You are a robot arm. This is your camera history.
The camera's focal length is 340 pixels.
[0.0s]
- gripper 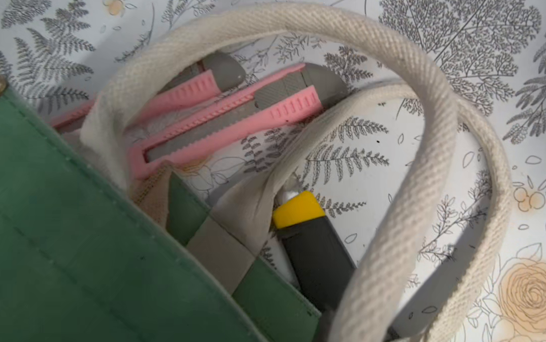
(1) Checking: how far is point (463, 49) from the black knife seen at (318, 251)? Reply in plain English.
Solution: About 6.2 inches, straight-line.
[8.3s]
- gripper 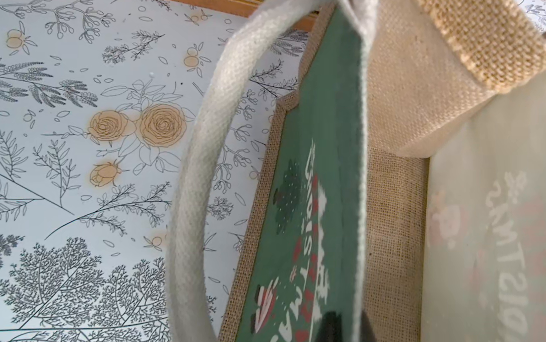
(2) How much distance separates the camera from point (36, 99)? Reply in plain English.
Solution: Somewhere near 12.5 inches.
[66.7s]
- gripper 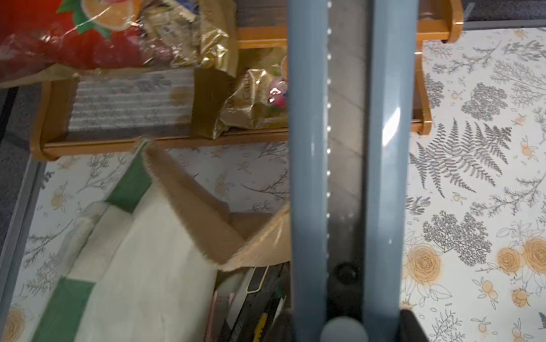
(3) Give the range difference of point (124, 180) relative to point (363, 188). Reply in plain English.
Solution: About 5.4 inches further away.
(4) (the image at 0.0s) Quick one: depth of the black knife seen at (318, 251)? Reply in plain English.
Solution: Its depth is about 8.3 inches.
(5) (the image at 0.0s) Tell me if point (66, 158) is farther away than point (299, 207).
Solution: No
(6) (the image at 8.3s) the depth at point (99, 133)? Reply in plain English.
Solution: Roughly 12.4 inches from the viewpoint.
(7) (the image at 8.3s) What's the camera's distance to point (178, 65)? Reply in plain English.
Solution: Around 13.3 inches.
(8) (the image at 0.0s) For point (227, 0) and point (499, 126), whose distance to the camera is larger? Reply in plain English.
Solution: Point (227, 0) is deeper.
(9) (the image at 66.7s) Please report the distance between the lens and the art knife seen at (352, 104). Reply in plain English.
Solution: Around 2.9 inches.
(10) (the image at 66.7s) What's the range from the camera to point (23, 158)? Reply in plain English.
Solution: I'd estimate 21.8 inches.
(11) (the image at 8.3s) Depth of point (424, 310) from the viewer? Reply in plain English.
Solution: About 10.9 inches.
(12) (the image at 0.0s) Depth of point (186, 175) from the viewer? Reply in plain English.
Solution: I'd say 10.0 inches.
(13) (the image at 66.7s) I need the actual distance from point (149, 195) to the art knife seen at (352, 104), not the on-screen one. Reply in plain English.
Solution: 7.8 inches
